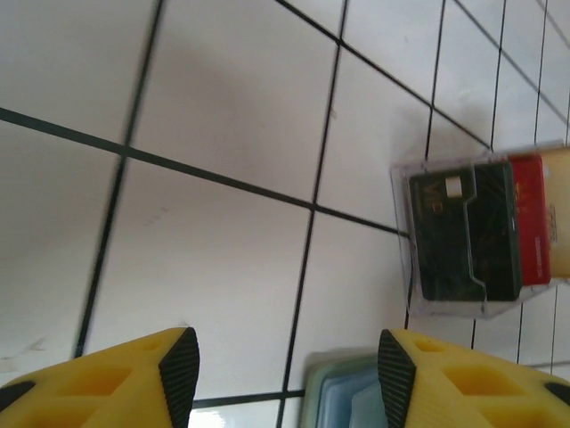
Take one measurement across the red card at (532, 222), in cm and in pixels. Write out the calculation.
True size ≈ 8.8 cm
Edge pixels: (526, 156), (539, 283)
Apparent size = √((539 − 526)² + (283 − 156)²) = 128 px
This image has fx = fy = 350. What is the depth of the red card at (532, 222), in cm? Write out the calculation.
Distance = focal length × true size / apparent size = 350 × 8.8 / 128 = 24.1 cm
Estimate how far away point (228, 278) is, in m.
0.164
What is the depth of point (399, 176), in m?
0.239
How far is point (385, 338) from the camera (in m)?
0.088
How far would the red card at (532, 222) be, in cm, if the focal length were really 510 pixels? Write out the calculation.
Distance = focal length × true size / apparent size = 510 × 8.8 / 128 = 35.1 cm
